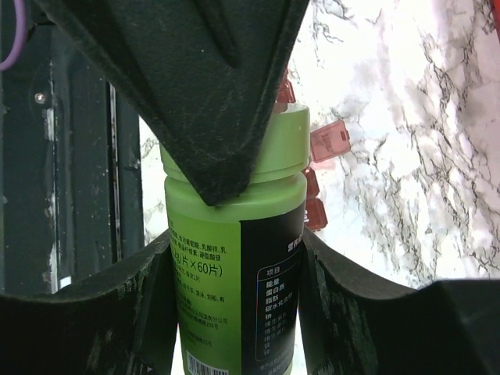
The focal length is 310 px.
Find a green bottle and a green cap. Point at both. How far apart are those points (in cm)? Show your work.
Green bottle: pixel (237, 250), depth: about 9.0 cm
Green cap: pixel (283, 154), depth: about 8.4 cm
Gap across the image: about 3.0 cm
Depth gap = 9.0 - 8.4 = 0.6 cm
Distance = sqrt(gap across the image^2 + depth gap^2) = sqrt(3.0^2 + 0.6^2) = 3.1 cm
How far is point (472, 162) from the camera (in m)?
0.279
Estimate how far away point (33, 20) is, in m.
0.345
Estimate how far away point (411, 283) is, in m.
0.277
